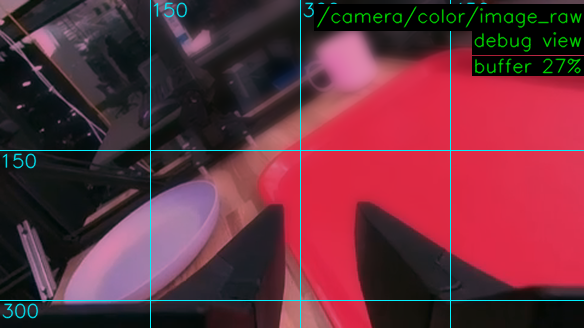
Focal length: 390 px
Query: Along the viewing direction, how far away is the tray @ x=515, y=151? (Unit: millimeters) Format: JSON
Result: {"result_mm": 370}
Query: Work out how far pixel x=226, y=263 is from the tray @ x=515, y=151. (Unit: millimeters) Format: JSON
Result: {"result_mm": 373}
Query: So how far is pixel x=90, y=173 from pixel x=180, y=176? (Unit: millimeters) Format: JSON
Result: {"result_mm": 171}
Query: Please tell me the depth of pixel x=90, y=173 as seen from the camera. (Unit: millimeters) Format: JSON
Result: {"result_mm": 747}
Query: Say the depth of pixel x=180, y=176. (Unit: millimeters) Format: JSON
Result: {"result_mm": 775}
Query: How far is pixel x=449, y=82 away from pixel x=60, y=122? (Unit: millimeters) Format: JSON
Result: {"result_mm": 3991}
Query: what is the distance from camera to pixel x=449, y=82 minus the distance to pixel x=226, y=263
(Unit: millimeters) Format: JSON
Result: {"result_mm": 474}
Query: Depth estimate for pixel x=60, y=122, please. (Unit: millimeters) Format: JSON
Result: {"result_mm": 3681}
